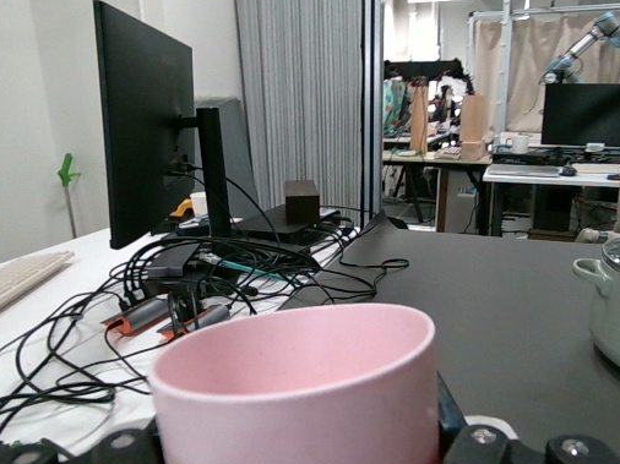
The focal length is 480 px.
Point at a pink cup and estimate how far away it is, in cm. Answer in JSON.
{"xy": [299, 411], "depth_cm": 9.5}
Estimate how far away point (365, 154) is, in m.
1.24
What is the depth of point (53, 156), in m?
2.33
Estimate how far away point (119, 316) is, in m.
0.72
